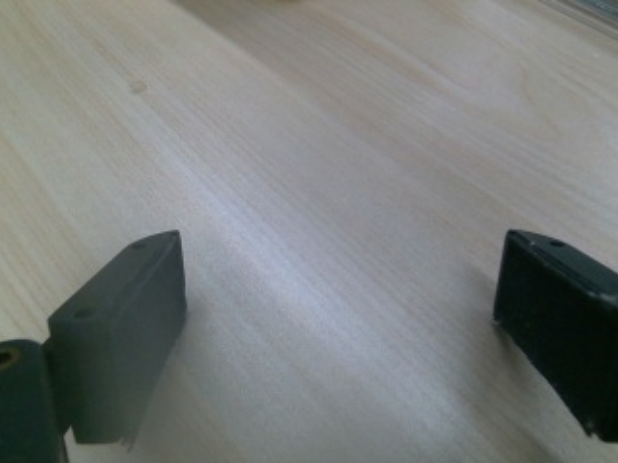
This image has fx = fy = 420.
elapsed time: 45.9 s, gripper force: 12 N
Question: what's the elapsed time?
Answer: 45.9 s

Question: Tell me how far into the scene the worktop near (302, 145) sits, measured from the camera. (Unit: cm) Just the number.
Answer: 12.7

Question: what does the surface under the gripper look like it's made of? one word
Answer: Wood

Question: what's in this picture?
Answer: Two dark gripper fingers over a pale, wood-grained surface, with nothing between them.

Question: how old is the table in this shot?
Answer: Can't tell the table's age from a photo.

